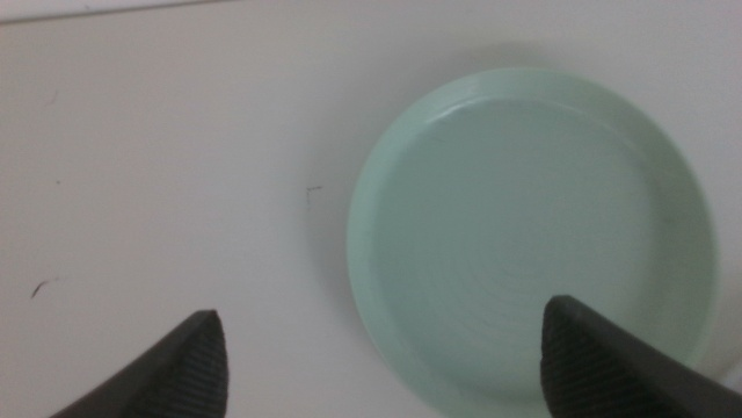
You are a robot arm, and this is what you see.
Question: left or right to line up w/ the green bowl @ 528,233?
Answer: Right.

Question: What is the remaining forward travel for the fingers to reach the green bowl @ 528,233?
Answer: 0.170 m.

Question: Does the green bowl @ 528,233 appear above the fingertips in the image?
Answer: Yes.

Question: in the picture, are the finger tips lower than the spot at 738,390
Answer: No.

